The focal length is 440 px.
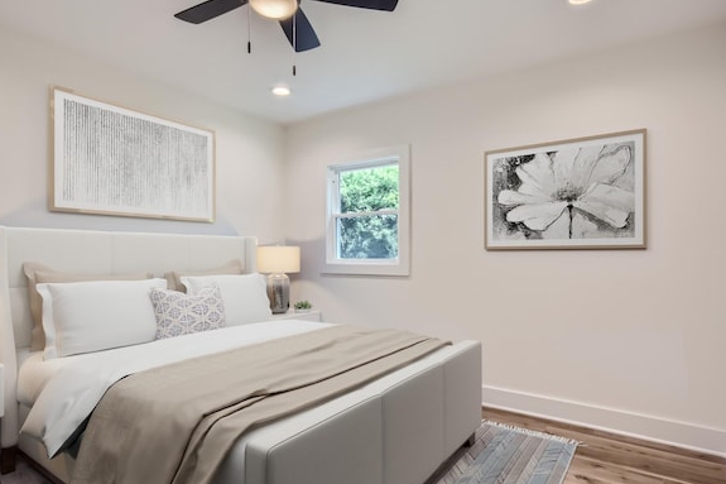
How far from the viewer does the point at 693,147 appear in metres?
2.73

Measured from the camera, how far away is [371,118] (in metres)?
4.02

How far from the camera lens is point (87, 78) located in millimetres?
2969

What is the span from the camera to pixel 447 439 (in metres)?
2.23

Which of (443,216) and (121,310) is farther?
(443,216)

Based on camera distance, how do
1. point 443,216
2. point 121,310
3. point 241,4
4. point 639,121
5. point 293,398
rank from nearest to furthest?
point 293,398 → point 241,4 → point 121,310 → point 639,121 → point 443,216

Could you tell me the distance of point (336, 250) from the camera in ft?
14.3

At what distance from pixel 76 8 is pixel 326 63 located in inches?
59.9

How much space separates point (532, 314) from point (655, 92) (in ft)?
5.34

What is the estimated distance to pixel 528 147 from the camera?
10.6 feet

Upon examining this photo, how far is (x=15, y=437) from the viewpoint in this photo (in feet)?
7.25

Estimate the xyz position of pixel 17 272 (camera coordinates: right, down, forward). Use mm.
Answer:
(-1999, 175, 2476)

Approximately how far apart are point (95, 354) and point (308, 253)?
7.87ft

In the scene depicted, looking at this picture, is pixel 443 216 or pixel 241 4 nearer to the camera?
pixel 241 4

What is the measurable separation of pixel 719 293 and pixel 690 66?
1371 mm

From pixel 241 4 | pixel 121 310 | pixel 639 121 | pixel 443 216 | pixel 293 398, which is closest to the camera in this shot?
pixel 293 398

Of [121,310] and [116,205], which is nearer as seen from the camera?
[121,310]

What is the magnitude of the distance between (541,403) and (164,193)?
3.22m

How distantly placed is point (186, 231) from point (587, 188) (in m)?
3.05

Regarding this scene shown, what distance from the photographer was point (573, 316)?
3077mm

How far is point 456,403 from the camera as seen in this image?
2.33 m

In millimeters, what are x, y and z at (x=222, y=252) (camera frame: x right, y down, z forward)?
(-1180, 85, 3668)

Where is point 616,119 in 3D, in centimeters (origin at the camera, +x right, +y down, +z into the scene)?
(165, -80, 295)
